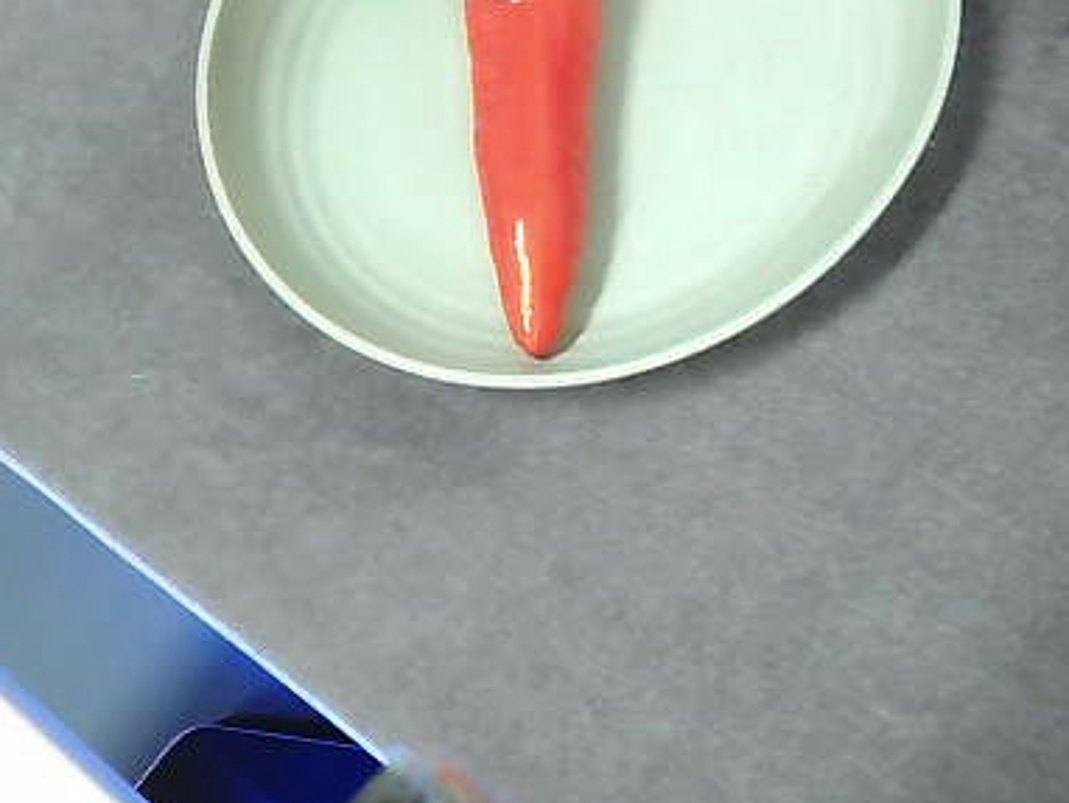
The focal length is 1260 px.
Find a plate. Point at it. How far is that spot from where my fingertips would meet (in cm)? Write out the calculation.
Where the fingertips would meet: pixel (421, 793), depth ≈ 13.4 cm
Plate: pixel (765, 135), depth ≈ 33.2 cm
Forward = object depth − fingertip depth = 33.2 − 13.4 = 19.8 cm
Right of the fingertips ≈ 9.0 cm
Down from the fingertips ≈ -13.5 cm
Total distance = √(forward² + right² + down²) = √(19.8² + 9.0² + (-13.5)²) = 25.6 cm
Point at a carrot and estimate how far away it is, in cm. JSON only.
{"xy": [530, 79], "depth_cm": 33.0}
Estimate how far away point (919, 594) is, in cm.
29.7
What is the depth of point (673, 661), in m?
0.31
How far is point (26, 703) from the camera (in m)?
0.35
